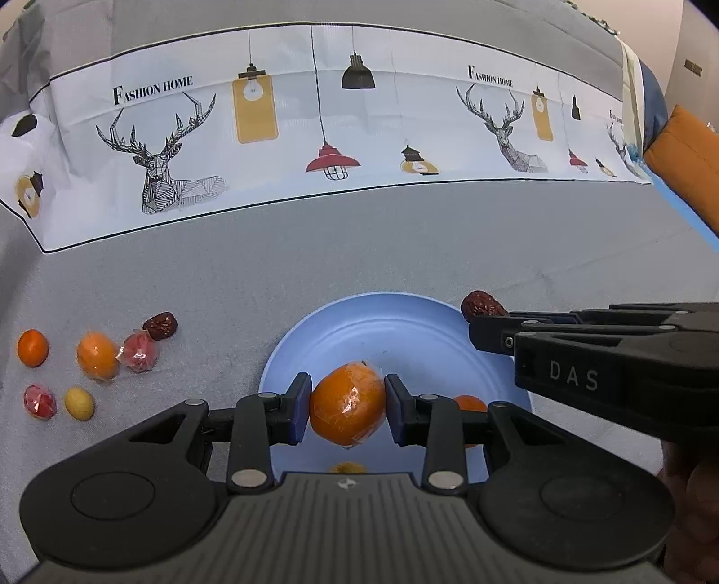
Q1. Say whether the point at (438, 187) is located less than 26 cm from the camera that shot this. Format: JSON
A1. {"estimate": false}

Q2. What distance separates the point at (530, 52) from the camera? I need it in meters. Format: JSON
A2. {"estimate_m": 0.522}

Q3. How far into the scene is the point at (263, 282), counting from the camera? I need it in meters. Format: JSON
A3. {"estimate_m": 0.316}

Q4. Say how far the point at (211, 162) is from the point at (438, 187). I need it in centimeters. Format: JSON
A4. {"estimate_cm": 33.3}

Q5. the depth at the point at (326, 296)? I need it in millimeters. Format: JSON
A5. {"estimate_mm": 311}

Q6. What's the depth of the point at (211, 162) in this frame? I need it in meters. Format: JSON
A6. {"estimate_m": 0.423}

